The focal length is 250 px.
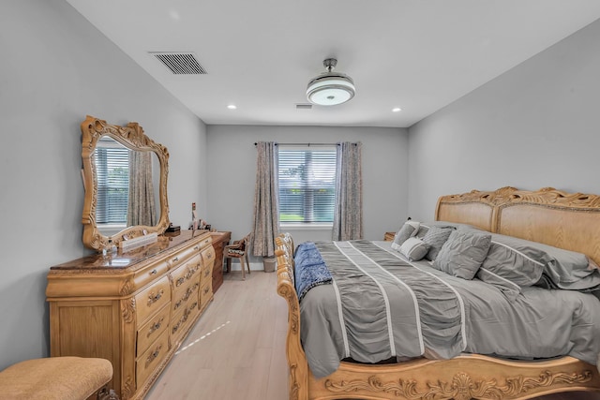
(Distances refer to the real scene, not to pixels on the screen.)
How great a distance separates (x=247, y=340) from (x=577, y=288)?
269cm

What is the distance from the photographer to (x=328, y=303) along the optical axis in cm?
164

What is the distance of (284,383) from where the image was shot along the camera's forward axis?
6.42 feet

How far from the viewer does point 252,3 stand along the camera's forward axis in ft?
5.65

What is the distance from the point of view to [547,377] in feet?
5.51

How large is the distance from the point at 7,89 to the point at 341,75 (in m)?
2.33

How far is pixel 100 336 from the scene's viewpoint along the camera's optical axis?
5.23 ft

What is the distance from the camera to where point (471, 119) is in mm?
3148

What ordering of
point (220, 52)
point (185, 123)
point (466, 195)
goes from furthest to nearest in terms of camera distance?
point (185, 123) → point (466, 195) → point (220, 52)

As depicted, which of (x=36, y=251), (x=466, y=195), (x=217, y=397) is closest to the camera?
(x=36, y=251)

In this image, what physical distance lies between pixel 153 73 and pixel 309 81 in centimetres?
172

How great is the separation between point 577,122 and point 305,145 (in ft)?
11.4

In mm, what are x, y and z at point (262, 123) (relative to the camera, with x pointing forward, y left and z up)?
(4543, 687, 1391)

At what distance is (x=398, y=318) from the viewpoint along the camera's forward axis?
1.63m

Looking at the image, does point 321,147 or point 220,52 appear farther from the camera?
point 321,147

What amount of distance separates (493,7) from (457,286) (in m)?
1.96

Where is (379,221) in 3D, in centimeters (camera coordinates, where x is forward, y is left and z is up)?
(485, -153, -42)

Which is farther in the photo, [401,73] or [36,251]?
[401,73]

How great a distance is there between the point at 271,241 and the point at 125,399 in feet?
10.1

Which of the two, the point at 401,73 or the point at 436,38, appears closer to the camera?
the point at 436,38

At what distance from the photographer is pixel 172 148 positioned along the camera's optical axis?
3.32 metres

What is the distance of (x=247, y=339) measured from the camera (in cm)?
254

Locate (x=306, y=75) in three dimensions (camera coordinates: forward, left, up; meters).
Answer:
(2.72, -0.07, 1.35)
